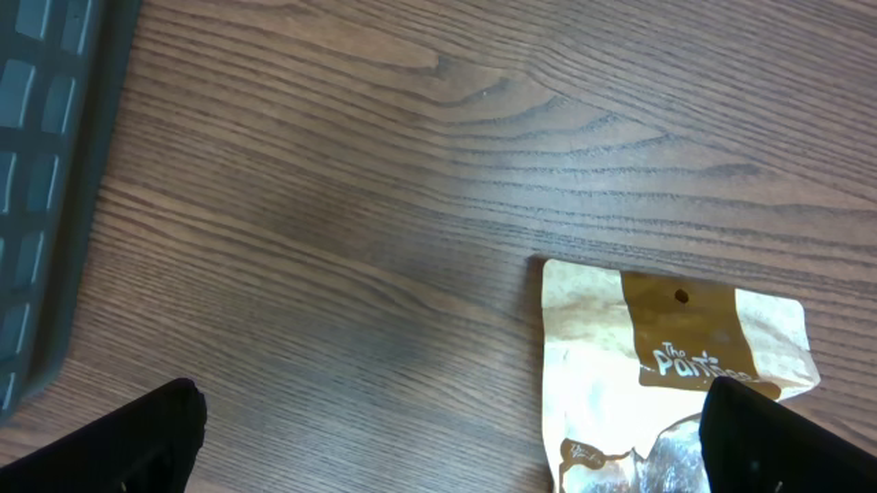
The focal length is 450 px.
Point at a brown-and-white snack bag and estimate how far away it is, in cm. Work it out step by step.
Position in the image: (650, 333)
Opposite edges: (543, 376), (818, 376)
Size in pixels = 818 - 543 = 275 px
True size: about 15.2 cm
Depth = focal length * true size / size in pixels = 450 * 15.2 / 275 = 24.9 cm
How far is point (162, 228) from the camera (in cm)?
25.5
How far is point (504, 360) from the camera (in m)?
0.262
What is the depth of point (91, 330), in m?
0.263
